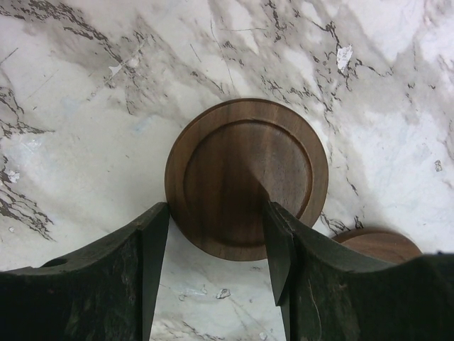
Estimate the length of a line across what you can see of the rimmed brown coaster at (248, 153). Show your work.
Physical size ≈ 8.9 cm
Opposite edges: (177, 224), (314, 130)
Size in pixels = √((314 − 177)² + (224 − 130)²) = 166 px
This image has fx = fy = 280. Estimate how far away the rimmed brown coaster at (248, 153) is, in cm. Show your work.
Depth = focal length × physical size ÷ size in pixels = 280 × 8.9 ÷ 166 = 15.0 cm
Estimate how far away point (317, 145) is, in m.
0.151
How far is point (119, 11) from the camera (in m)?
0.131
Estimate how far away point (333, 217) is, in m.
0.167
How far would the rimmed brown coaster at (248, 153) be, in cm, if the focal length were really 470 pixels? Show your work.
Depth = focal length × physical size ÷ size in pixels = 470 × 8.9 ÷ 166 = 25.2 cm
